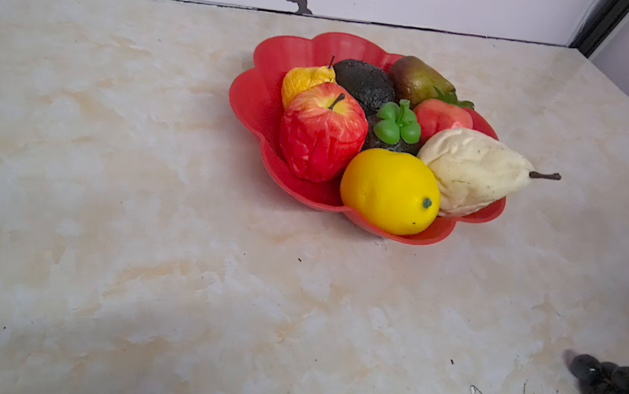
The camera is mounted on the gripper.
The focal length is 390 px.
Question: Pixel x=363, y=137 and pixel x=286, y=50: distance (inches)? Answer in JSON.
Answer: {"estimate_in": 5.2}

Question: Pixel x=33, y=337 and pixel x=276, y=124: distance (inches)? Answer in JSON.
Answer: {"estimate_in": 9.7}

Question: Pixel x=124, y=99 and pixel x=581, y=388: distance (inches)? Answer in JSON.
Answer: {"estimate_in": 17.2}

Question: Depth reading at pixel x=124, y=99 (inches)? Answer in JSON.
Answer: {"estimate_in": 13.7}

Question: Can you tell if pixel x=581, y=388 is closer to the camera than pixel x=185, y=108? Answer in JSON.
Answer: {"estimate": true}

